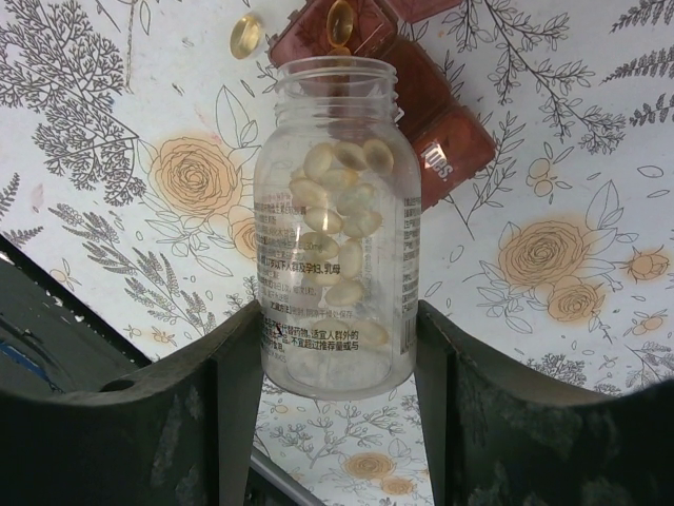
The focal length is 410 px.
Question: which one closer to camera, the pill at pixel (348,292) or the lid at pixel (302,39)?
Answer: pill

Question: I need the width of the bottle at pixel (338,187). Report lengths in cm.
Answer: 4.6

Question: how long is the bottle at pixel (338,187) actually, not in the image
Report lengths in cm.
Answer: 9.3

